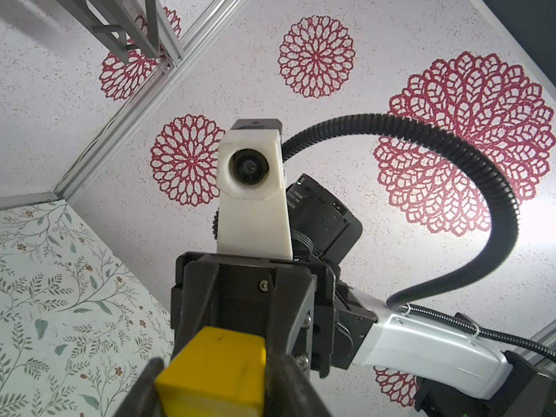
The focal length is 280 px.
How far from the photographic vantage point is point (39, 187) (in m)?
0.543

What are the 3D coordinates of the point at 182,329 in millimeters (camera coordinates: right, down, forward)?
(-44, 52, 123)

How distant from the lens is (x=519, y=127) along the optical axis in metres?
0.737

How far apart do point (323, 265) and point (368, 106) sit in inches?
23.68

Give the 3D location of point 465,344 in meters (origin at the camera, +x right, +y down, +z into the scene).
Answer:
(0.188, 0.132, 0.335)

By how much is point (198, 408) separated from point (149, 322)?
1.855ft

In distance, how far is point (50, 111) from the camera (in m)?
0.416

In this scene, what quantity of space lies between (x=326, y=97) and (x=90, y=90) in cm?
50.2

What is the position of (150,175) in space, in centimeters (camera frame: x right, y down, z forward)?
(-32.0, -7.6, 65.8)

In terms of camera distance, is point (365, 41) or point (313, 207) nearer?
point (313, 207)

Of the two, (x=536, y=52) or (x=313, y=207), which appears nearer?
(x=313, y=207)

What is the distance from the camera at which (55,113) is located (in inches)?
17.02

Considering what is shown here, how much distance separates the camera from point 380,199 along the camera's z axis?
72.8cm

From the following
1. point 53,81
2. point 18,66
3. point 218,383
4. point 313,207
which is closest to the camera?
point 218,383

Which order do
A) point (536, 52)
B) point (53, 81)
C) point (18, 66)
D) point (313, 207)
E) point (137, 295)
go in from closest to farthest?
point (313, 207) → point (18, 66) → point (53, 81) → point (137, 295) → point (536, 52)

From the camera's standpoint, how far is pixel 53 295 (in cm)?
39.0

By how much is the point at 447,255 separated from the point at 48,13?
87.6cm

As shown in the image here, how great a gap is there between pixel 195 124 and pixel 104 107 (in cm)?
20.1

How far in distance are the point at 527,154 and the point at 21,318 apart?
1008 mm

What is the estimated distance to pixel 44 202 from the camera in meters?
0.530

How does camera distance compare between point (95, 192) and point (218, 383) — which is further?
point (95, 192)

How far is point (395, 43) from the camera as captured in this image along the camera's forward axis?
0.689 m

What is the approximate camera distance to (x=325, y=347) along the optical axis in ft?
0.578
